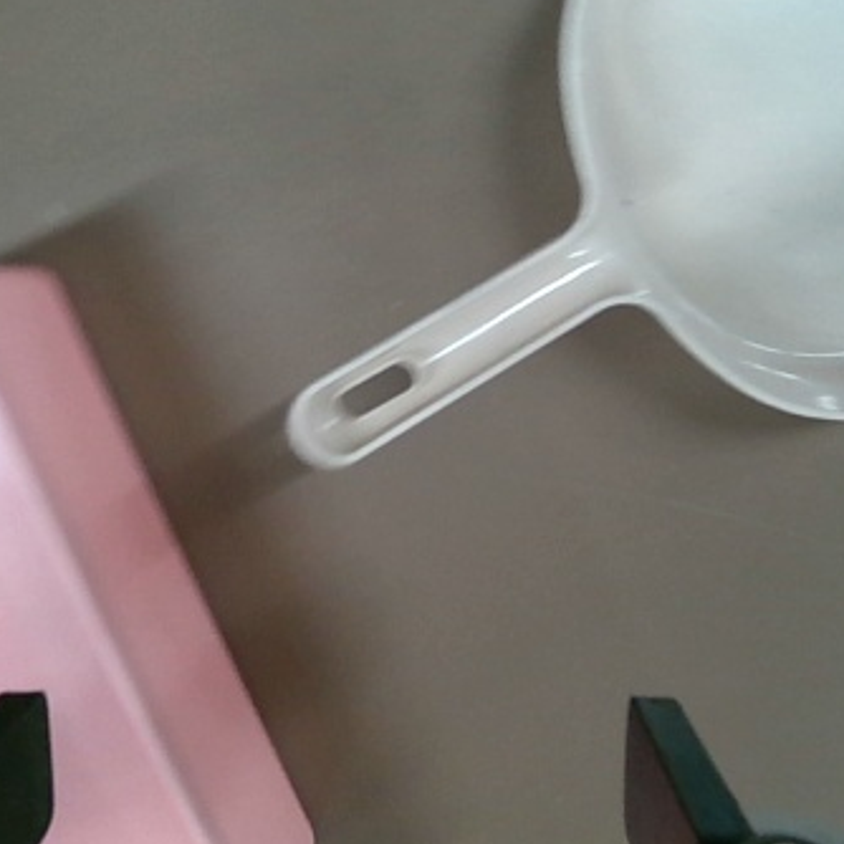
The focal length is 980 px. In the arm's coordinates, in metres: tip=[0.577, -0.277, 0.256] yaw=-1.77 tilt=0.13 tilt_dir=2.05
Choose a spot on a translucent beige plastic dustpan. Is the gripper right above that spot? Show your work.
Translucent beige plastic dustpan: at (822, 190)
Spot straight below the gripper: (435, 430)
Offset right in the image ≈ 0.154 m
Offset up in the image ≈ 0.097 m
Image right, in the arm's axes = (cos(yaw), sin(yaw)) = (cos(-1.77), sin(-1.77)) = (-0.198, -0.980)
Image up, in the arm's axes = (-sin(yaw), cos(yaw)) = (0.980, -0.198)
Move = offset right · image right + offset up · image up = 0.154 · (-0.198, -0.980) + 0.097 · (0.980, -0.198) = (0.065, -0.170) m
New position = tip + move = (0.577, -0.277) + (0.065, -0.170) = (0.642, -0.447) m
Distance to move = √(0.065² + (-0.170)²) = 0.182 m
Lined up (within 0.02 m)? 0.182 ≥ 0.02, so no
